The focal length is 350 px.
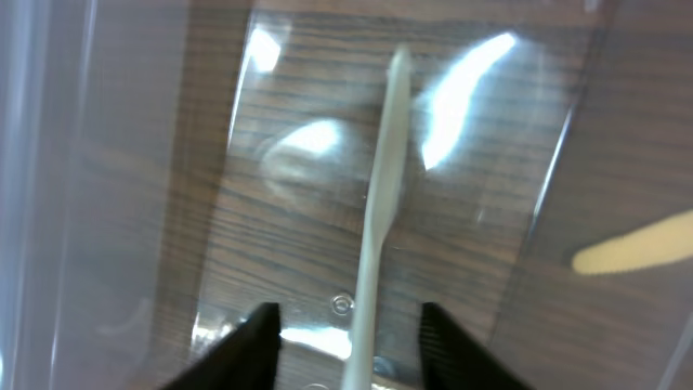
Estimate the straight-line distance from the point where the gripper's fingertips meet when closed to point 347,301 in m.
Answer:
0.10

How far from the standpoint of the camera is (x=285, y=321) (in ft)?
0.65

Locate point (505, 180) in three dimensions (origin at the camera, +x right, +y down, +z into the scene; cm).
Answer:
(7.8, -0.6, 17.0)

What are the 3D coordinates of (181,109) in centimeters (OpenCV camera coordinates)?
(-8.6, -4.4, 18.6)

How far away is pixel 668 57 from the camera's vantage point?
0.15 meters

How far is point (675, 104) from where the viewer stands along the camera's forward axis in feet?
0.51

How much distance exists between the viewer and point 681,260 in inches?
6.50

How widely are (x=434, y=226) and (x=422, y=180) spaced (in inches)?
0.97

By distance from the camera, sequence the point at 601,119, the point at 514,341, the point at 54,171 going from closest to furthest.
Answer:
the point at 601,119 < the point at 514,341 < the point at 54,171

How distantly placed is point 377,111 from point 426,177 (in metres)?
0.04

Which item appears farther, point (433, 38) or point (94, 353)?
point (94, 353)

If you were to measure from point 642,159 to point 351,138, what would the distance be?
5.35 inches

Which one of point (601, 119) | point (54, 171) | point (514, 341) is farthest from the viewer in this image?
point (54, 171)

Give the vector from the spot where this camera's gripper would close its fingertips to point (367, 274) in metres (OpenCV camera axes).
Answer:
(0.013, 0.008, 0.091)

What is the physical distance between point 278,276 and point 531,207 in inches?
5.30

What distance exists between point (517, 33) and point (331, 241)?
0.13 m

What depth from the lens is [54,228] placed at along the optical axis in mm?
207

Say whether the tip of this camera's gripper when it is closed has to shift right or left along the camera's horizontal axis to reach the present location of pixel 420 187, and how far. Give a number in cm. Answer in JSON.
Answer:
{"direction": "right", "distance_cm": 3.9}

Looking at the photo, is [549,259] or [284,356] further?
[284,356]

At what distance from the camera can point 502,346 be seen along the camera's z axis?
183 millimetres

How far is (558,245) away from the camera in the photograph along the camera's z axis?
17.1 centimetres

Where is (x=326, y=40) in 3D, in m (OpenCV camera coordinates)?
(-0.008, -0.075, 0.171)

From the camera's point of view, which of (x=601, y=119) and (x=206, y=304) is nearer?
(x=601, y=119)

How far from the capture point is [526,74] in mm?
162

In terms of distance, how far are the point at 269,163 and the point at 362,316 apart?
0.316 feet

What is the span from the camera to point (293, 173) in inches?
7.20

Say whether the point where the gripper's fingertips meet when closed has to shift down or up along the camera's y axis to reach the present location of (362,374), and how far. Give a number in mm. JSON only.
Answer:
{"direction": "down", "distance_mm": 65}
